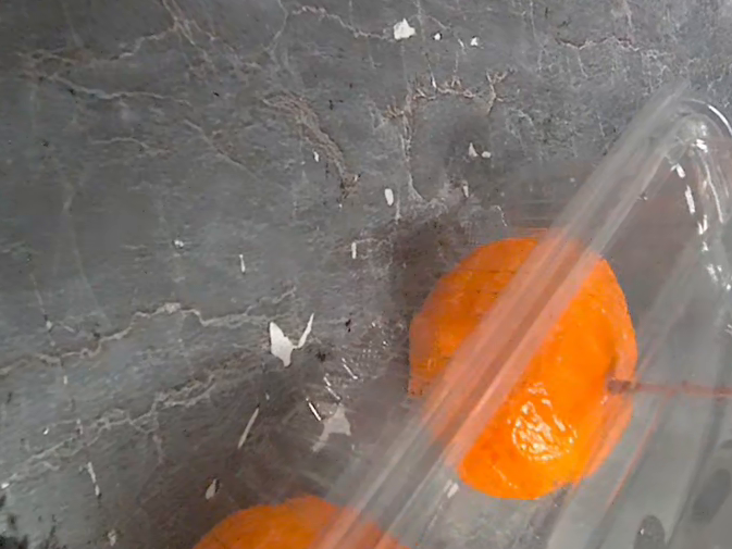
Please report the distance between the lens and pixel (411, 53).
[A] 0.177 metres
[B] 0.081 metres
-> A
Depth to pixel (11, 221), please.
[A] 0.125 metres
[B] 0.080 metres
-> A
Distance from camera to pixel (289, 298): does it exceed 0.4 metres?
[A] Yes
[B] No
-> B
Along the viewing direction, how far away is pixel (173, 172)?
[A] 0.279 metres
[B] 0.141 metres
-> B
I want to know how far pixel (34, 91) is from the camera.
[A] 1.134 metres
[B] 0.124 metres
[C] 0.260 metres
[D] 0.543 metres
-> B
